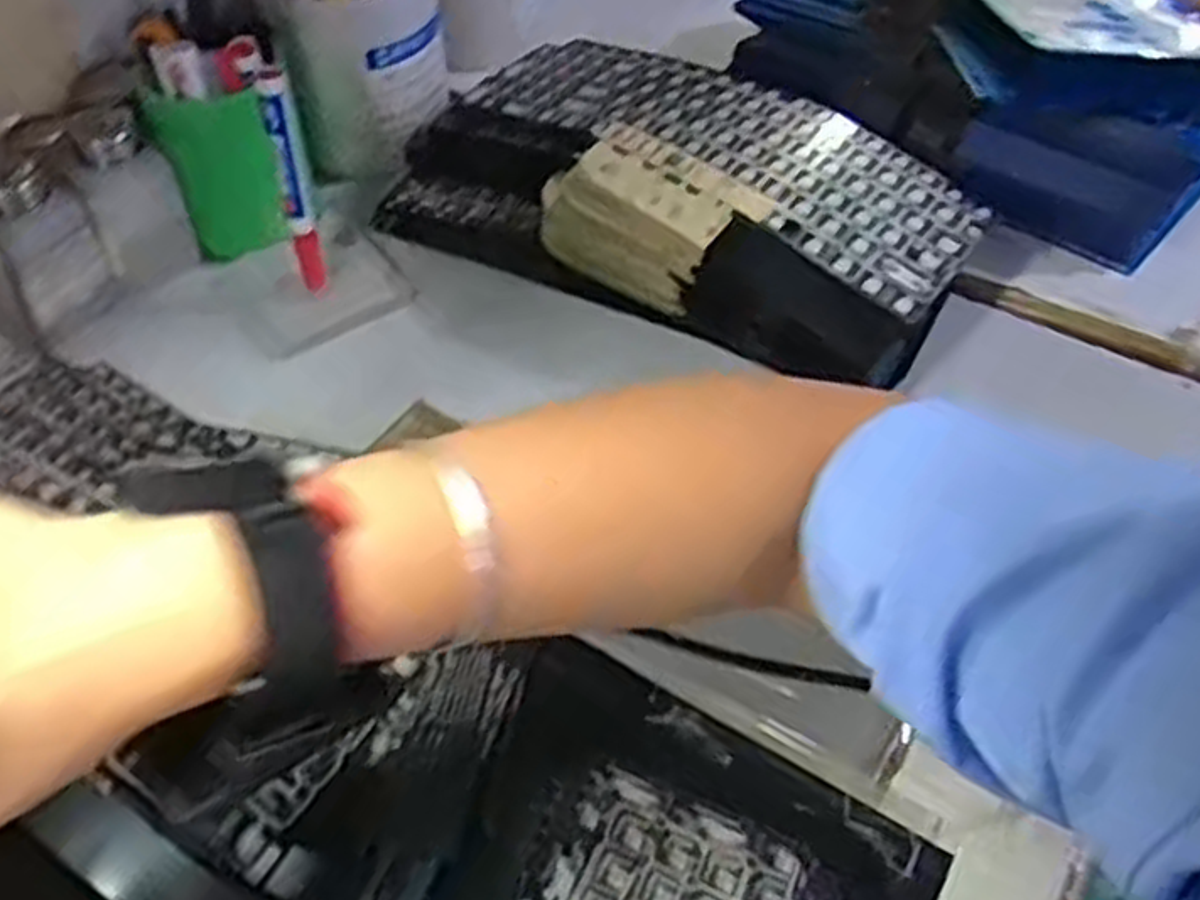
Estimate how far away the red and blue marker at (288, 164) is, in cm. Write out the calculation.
Edges: (267, 63), (322, 291)
Physical size across the line of sight: about 13.4 cm
Size in pixels = sqrt((322 - 267)^2 + (291 - 63)^2) = 235 px
Focal length: about 1130 px
Distance from the camera = focal length * physical size / size in pixels = 1130 * 13.4 / 235 = 64.4 cm
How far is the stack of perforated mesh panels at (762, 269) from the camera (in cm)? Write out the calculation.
Edges: (434, 116), (949, 294)
Physical size across the line of sight: about 32.8 cm
Size in pixels = sqrt((949 - 434)^2 + (294 - 116)^2) = 545 px
Distance from the camera = focal length * physical size / size in pixels = 1130 * 32.8 / 545 = 68.0 cm
